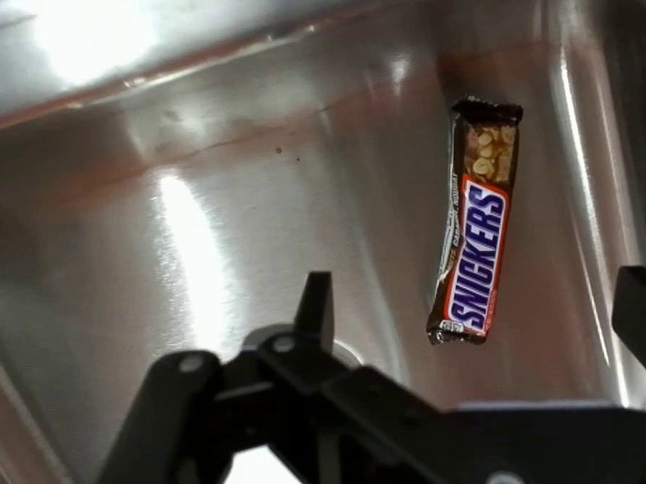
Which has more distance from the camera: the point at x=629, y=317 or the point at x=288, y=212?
point at x=288, y=212
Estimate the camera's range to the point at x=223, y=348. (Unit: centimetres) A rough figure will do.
32
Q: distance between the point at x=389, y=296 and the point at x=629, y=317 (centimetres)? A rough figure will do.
16
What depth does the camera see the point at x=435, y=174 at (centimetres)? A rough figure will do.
27
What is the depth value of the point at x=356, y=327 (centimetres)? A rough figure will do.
30
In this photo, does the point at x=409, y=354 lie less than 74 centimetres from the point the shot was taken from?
yep
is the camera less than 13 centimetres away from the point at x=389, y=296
nope
